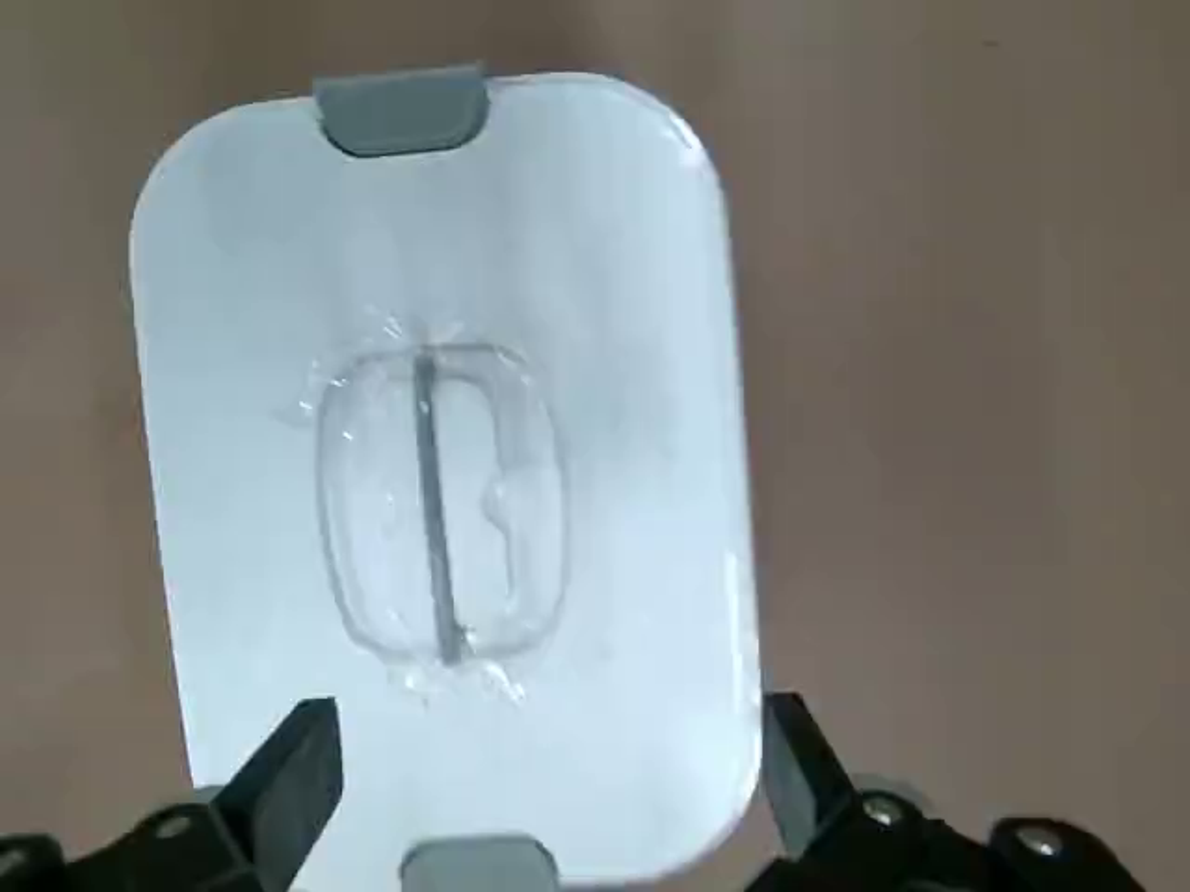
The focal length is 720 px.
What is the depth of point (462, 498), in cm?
27.0
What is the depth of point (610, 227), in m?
0.263
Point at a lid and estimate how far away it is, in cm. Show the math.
Location: (443, 417)
Edges: (157, 514), (744, 465)
Size in the image = √((744 - 157)² + (514 - 465)²) = 589 px
Real size ≈ 22.4 cm
Distance = focal length · real size / size in the image = 720 · 22.4 / 589 = 27.4 cm
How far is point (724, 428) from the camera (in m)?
0.267
